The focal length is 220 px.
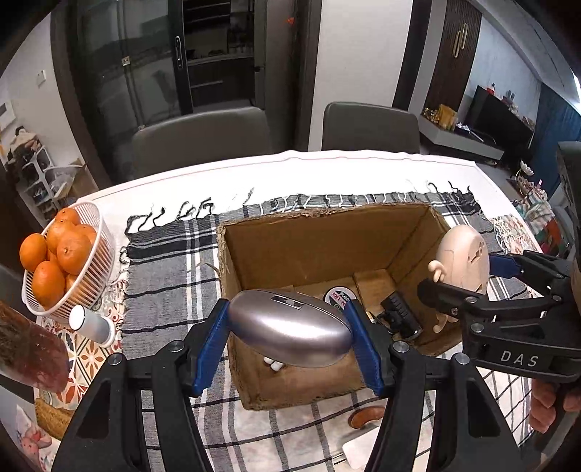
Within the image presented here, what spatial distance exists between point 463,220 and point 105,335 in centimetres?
75.8

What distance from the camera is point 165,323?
0.882 ft

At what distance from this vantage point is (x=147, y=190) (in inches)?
17.14

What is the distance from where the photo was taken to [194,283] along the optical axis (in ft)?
1.014

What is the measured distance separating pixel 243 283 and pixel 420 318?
0.241 m

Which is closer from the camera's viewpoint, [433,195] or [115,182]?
[433,195]

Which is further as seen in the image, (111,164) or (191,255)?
(111,164)

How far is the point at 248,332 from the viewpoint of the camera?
0.090 m

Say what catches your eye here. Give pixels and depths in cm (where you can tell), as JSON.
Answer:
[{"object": "open cardboard box", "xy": [309, 254], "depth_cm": 24.5}, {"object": "silver oval case", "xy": [289, 332], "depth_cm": 8.5}, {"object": "round tin", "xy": [338, 298], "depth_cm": 27.9}, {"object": "small white bottle", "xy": [91, 323]}]

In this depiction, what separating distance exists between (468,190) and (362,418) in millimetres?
679

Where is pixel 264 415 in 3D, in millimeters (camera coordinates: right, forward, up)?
(-28, 211, -201)

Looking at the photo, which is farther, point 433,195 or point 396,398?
point 433,195

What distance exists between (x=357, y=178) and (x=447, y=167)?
39.7 centimetres

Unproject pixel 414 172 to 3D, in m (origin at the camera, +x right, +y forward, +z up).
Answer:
(0.351, 0.523, 0.207)

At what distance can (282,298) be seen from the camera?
0.098m

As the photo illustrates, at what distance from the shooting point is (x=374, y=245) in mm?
260

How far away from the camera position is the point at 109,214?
390 millimetres

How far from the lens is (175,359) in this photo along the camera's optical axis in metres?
0.065
